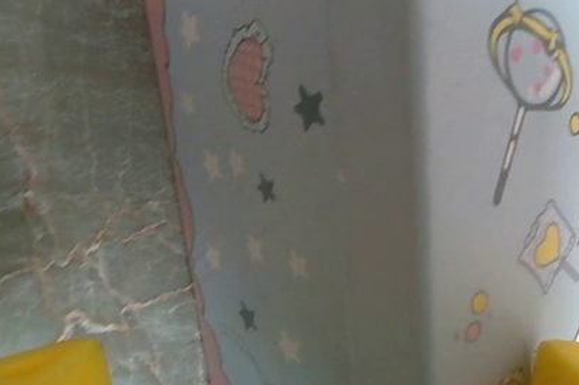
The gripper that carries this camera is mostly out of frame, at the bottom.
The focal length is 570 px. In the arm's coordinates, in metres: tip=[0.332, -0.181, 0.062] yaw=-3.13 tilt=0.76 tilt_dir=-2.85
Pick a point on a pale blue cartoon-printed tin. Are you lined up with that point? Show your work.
Pale blue cartoon-printed tin: at (469, 99)
Going straight down, the gripper lands at: (318, 367)
Gap right in the image ≈ 0.004 m
Gap up in the image ≈ 0.047 m
Image right, in the arm's axes = (cos(yaw), sin(yaw)) = (cos(-3.13), sin(-3.13)) = (-1.000, -0.012)
Image up, in the arm's axes = (-sin(yaw), cos(yaw)) = (0.012, -1.000)
Move = gap right * image right + gap up * image up = 0.004 * (-1.000, -0.012) + 0.047 * (0.012, -1.000) = (-0.003, -0.047) m
Target = tip + move = (0.332, -0.181) + (-0.003, -0.047) = (0.329, -0.228) m
Length of the move = sqrt((-0.003)^2 + (-0.047)^2) = 0.047 m
Lined up (within 0.02 m)? 0.047 >= 0.02, so no
